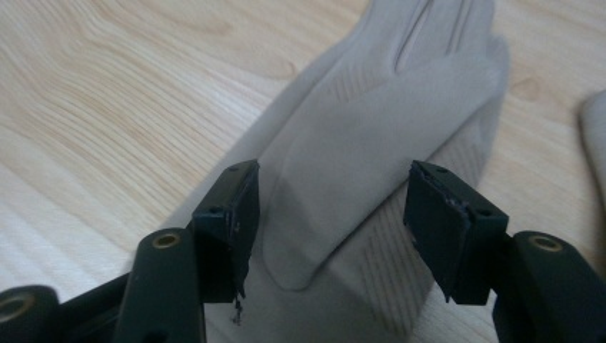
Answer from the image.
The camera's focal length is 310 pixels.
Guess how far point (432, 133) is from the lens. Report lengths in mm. ~105 mm
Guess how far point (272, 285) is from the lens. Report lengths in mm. ~88 mm
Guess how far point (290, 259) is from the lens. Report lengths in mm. ~90 mm
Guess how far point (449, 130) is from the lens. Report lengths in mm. ~106 mm
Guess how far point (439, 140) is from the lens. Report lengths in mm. ~104 mm
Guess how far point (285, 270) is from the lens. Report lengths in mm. ~89 mm
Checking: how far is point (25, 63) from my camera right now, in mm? ~140 mm
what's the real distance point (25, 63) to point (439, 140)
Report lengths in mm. ~180 mm
